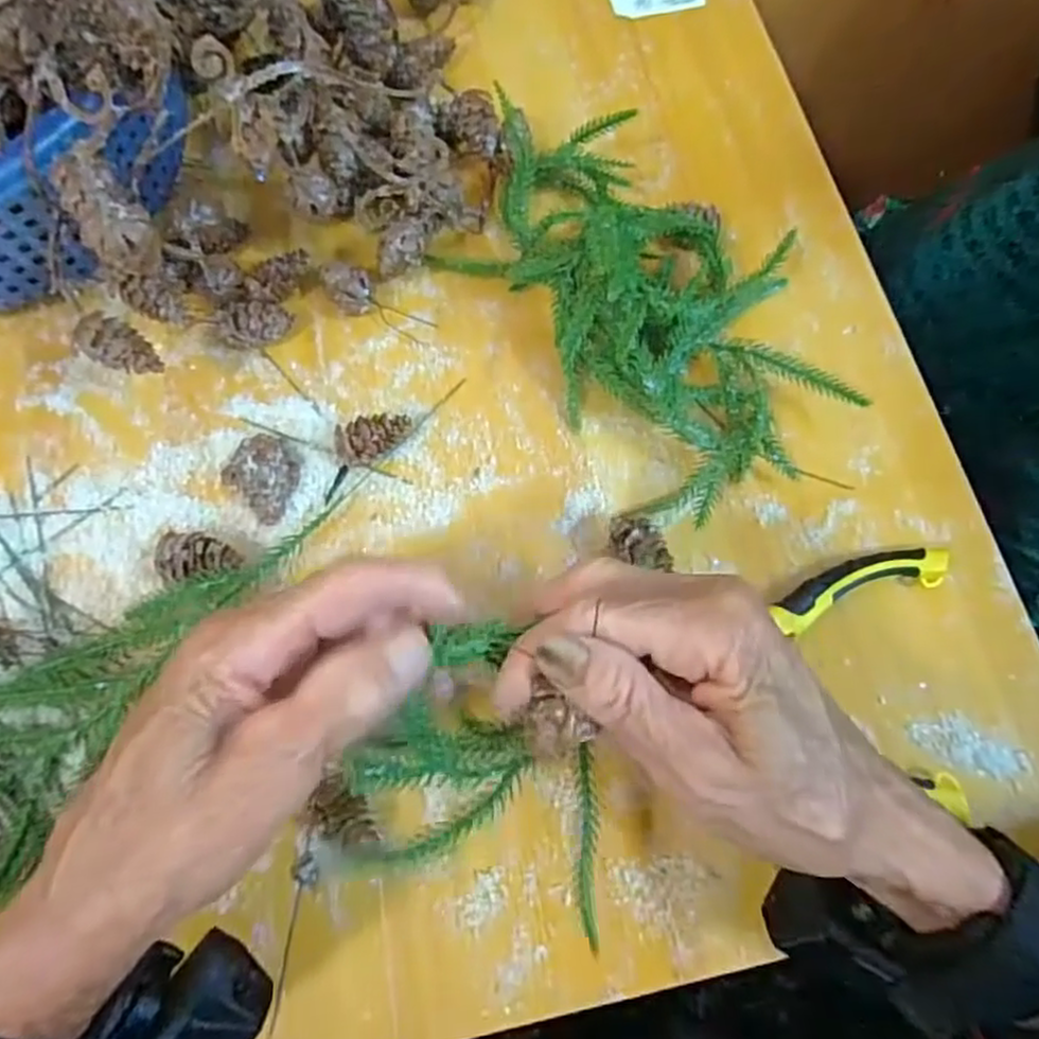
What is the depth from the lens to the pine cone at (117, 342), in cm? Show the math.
Edge pixels: (76, 324), (163, 368)
Actual span across the line of sight: about 4.3 cm
Span in pixels = sqrt((163 - 76)^2 + (368 - 324)^2) = 97 px
Focal length: about 730 px
Depth = focal length * actual span / span in pixels = 730 * 4.3 / 97 = 32.4 cm
